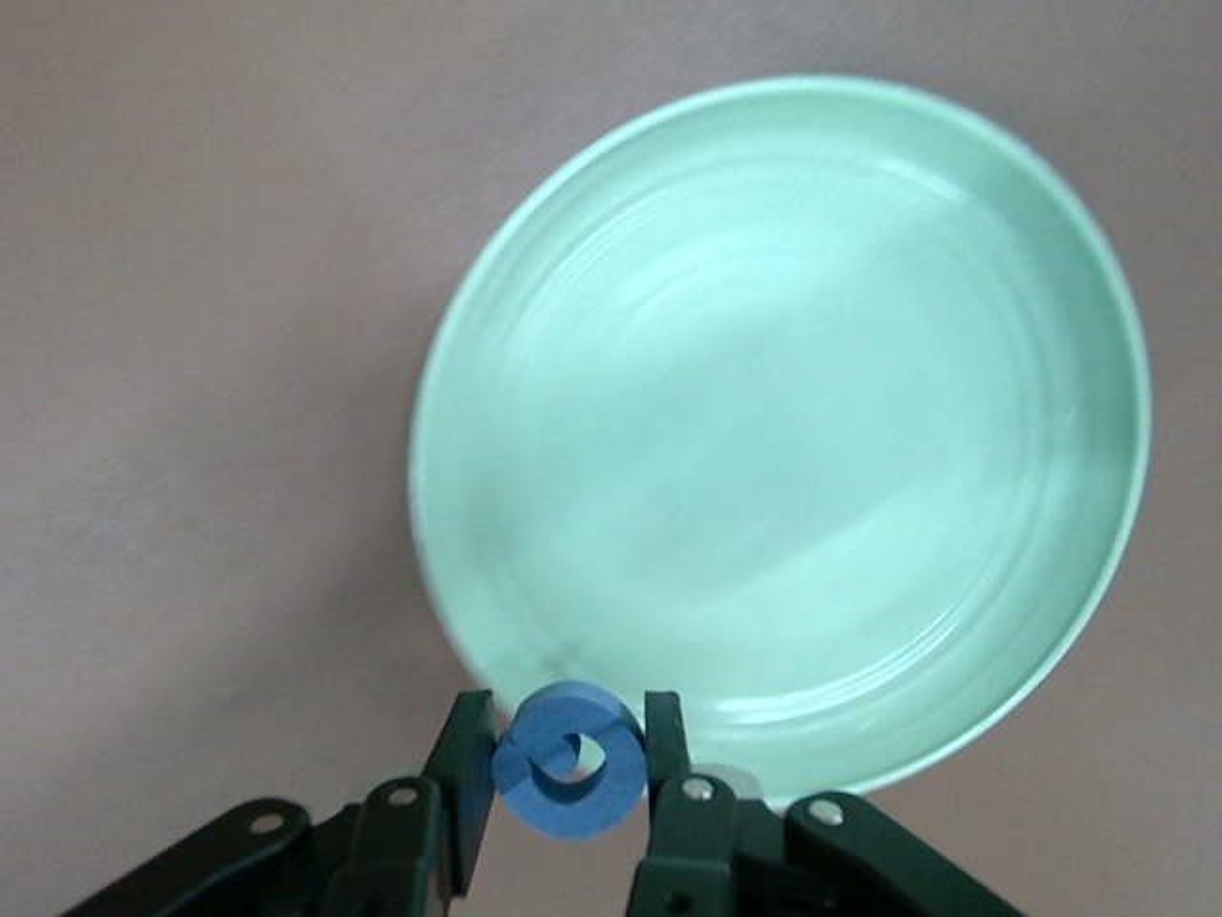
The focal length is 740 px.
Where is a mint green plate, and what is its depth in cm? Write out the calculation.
Location: (783, 430)
Opposite edges: (454, 301), (1122, 549)
Size in the image = sqrt((1122 - 454)^2 + (549 - 301)^2) = 713 px
Real size: about 19.3 cm
Distance = focal length * real size / size in the image = 740 * 19.3 / 713 = 20.0 cm
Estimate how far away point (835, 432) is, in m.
0.216
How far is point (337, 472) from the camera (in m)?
0.211
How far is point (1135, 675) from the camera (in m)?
0.248
